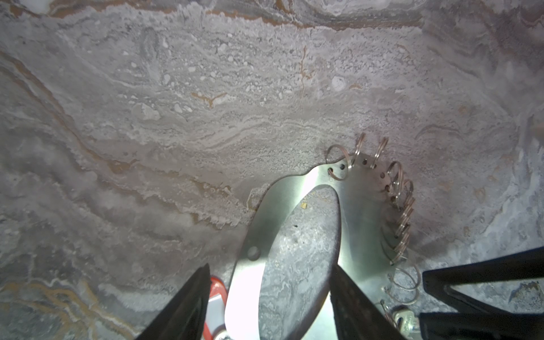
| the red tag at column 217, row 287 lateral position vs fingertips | Left: 3 centimeters |
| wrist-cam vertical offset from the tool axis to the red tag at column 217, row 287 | Down: 3 centimeters |
